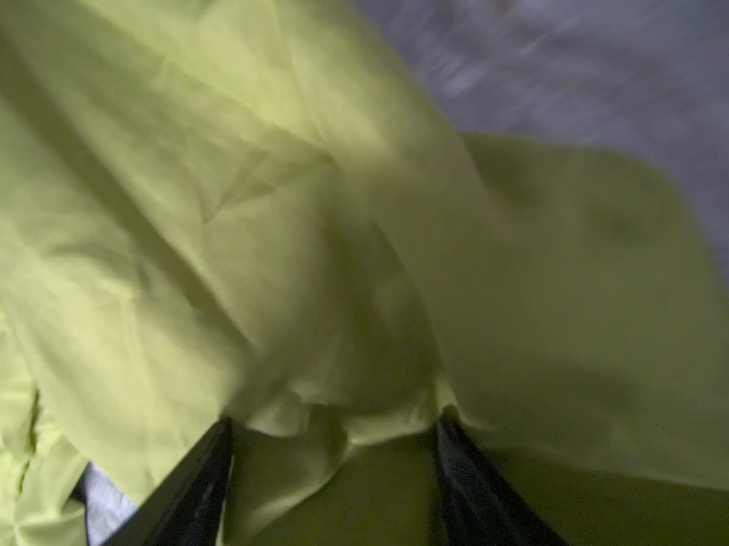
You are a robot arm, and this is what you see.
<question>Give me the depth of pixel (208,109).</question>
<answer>Around 7.6 cm.</answer>
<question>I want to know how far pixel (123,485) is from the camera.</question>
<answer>Approximately 9.9 cm.</answer>
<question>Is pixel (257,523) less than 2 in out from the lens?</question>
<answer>no</answer>
